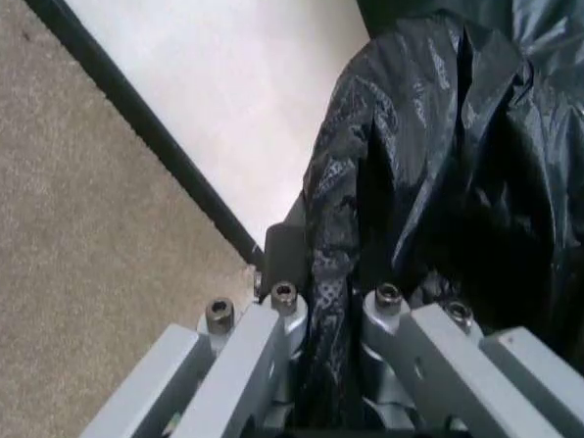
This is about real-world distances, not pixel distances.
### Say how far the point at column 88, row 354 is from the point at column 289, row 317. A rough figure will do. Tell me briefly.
It's about 0.45 meters.

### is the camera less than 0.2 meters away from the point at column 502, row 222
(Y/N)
Y

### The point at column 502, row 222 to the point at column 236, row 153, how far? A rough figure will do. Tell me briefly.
About 0.42 meters.

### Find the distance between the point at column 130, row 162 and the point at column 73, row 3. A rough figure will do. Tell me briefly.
The distance is about 0.18 meters.

